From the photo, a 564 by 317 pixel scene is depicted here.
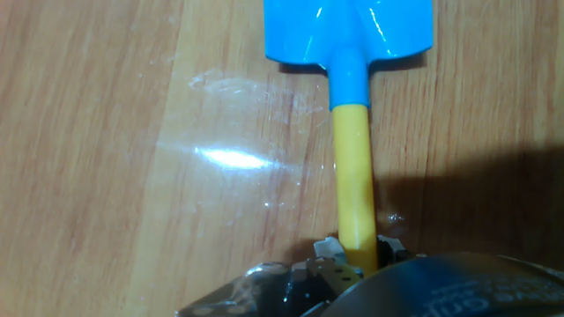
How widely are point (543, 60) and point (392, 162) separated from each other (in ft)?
0.39

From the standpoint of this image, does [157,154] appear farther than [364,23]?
Yes

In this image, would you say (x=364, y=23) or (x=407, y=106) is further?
(x=407, y=106)

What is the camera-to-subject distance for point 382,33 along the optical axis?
8.88 inches

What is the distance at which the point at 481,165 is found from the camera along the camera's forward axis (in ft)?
0.86

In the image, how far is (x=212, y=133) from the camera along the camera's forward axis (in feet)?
0.88

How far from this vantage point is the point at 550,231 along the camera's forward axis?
0.846 ft

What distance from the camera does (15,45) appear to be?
273 millimetres

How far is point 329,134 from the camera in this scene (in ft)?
0.87

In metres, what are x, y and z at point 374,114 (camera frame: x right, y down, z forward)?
(0.057, -0.031, 0.264)

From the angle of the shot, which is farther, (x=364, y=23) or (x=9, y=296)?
(x=9, y=296)

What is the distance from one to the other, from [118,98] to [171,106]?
0.119 ft

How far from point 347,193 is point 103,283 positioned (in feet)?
0.59

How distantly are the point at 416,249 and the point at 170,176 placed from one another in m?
0.17

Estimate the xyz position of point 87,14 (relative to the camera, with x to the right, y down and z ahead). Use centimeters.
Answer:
(-13.6, -10.0, 27.3)

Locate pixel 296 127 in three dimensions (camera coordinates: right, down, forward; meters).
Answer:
(0.006, -0.023, 0.266)

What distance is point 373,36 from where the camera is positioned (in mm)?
226

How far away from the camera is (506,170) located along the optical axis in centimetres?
26.0

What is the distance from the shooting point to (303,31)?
0.743ft

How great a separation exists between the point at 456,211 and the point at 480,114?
2.57 inches

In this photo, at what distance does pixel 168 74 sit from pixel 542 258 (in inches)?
10.74
